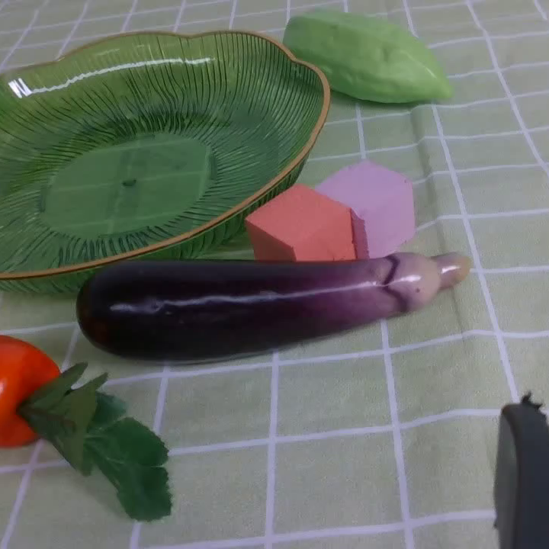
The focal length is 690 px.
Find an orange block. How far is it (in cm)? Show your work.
Position in the image: (300, 227)
Edge pixels: (246, 224), (351, 221)
Size in the image = √((351 − 246)² + (224 − 221)²) = 105 px
Real size ≈ 4.8 cm
Distance from the camera = focal length × real size / size in the image = 690 × 4.8 / 105 = 31.5 cm
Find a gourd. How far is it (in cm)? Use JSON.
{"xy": [377, 63], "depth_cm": 41.9}
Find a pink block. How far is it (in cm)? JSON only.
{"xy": [364, 185], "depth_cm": 32.6}
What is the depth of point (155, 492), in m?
0.254
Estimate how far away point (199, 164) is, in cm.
42.2
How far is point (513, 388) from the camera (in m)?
0.269
